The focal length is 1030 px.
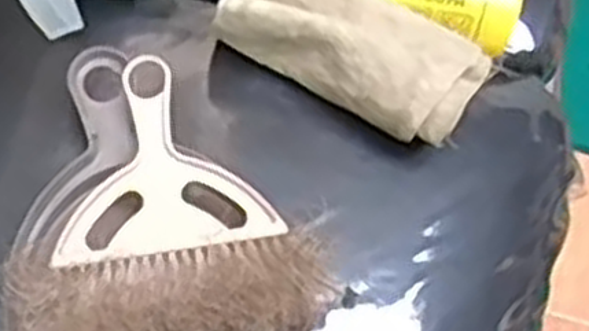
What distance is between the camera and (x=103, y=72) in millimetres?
627

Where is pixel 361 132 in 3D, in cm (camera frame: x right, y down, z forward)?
(4.1, -2.0, 64.1)

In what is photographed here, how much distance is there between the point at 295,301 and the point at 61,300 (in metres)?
0.127

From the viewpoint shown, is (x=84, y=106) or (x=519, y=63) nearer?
(x=84, y=106)

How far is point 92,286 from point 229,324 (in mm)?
80

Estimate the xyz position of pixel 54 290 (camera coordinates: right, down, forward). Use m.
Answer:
(-0.130, 0.067, 0.548)

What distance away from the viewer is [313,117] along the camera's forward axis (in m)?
0.649

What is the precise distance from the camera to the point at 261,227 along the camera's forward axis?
566 mm

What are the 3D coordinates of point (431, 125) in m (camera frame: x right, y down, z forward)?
(0.079, -0.023, 0.601)

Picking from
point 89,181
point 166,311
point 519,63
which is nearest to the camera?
point 166,311

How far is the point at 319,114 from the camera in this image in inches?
25.52

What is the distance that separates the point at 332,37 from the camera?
1.999ft

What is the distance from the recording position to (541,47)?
752mm

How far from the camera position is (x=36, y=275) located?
55.0 cm

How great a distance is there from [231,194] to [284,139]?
0.094 m

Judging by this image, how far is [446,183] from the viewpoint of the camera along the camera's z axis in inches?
25.01

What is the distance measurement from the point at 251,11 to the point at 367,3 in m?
0.079

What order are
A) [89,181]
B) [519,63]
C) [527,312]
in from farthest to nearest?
[519,63] > [527,312] > [89,181]

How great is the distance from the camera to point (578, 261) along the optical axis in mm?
1348

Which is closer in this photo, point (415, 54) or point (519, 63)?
point (415, 54)

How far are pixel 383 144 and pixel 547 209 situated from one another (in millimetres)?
123

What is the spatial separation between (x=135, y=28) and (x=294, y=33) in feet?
0.380

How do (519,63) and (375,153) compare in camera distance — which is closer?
(375,153)
